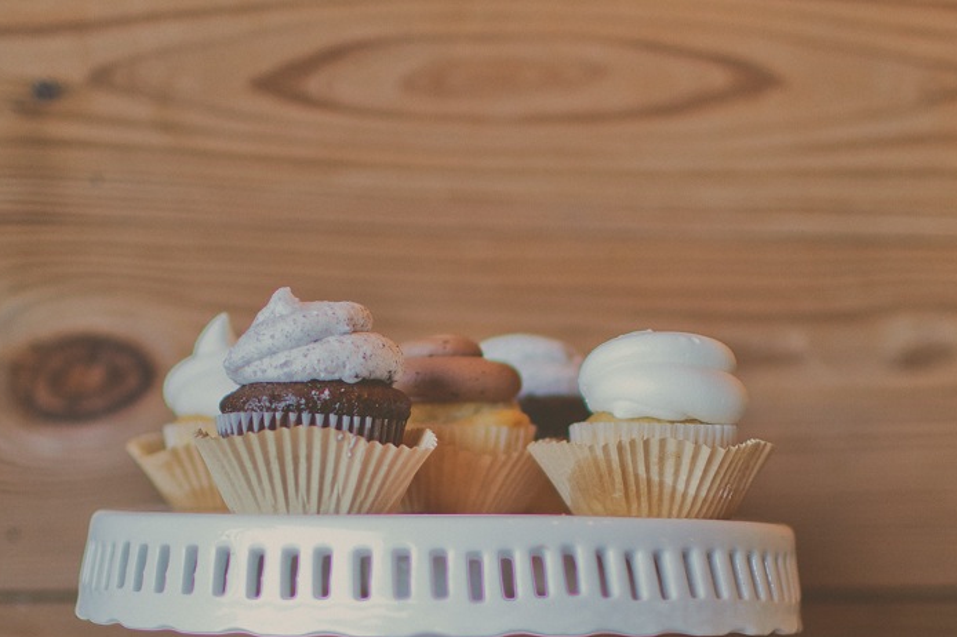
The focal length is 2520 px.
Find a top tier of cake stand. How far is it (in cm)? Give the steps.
Position in the image: (439, 575)
Endpoints: (84, 568), (794, 582)
Size in the image = √((794 - 84)² + (582 - 568)²) = 710 px
Actual size ≈ 23.3 cm
Depth = focal length · actual size / size in the image = 2520 · 23.3 / 710 = 82.7 cm
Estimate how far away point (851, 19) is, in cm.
111.0
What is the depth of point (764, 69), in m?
1.108
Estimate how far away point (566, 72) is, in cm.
109.6
